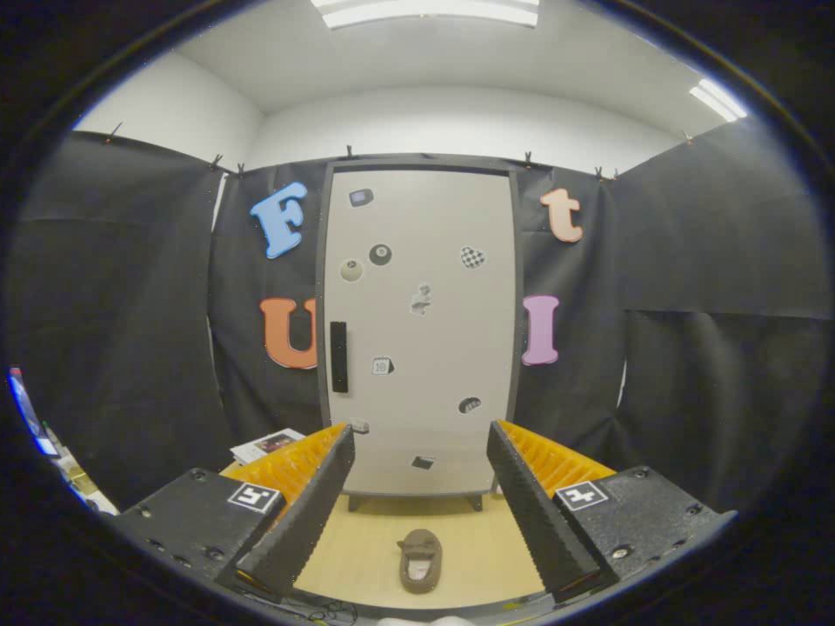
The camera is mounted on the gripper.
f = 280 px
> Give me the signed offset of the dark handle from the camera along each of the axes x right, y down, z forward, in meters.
(-0.144, 0.072, 0.519)
